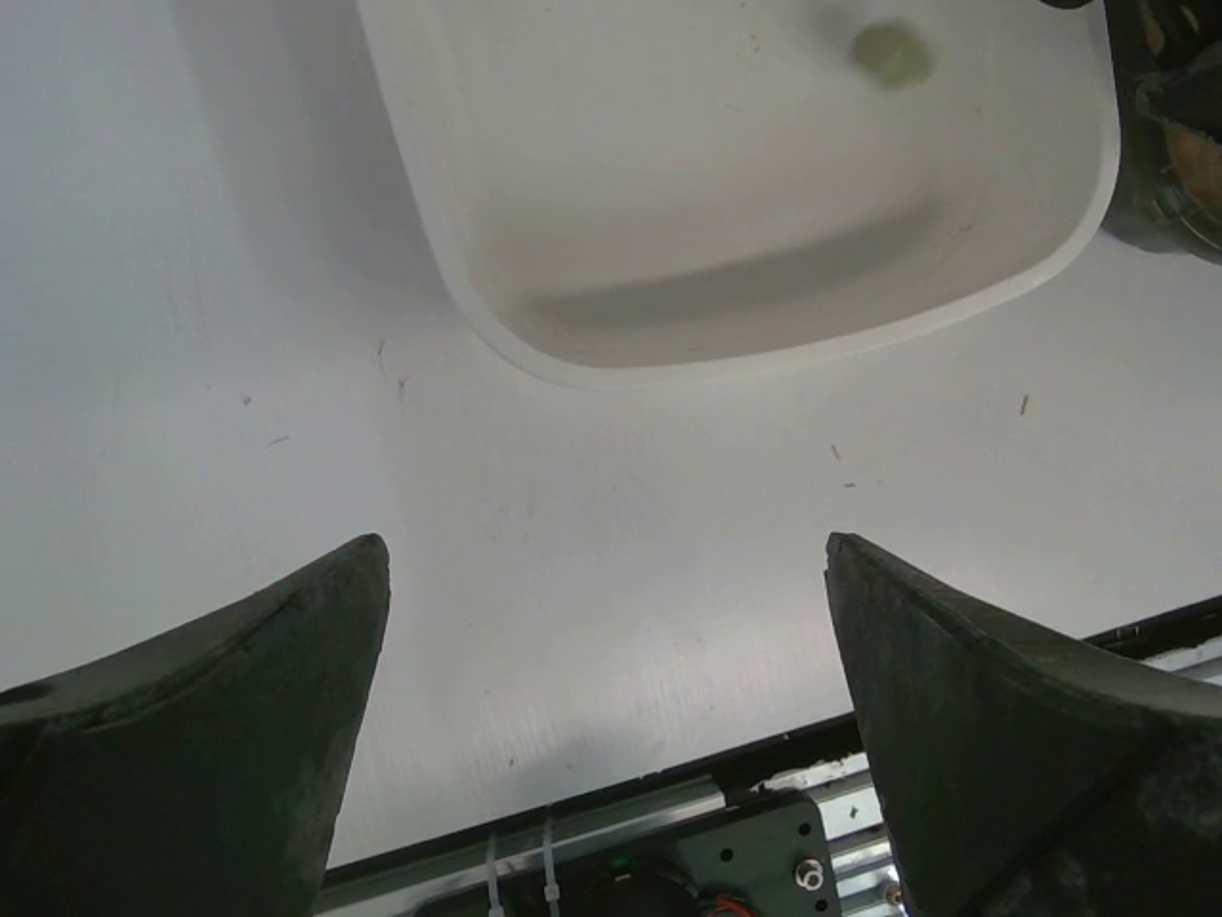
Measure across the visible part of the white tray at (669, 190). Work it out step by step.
True span ≈ 26.7 cm
Opposite edges: (415, 193), (1108, 193)
Span in the image = 1108 − 415 = 693 px
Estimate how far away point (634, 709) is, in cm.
35.3
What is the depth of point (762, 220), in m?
0.35
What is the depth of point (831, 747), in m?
0.37
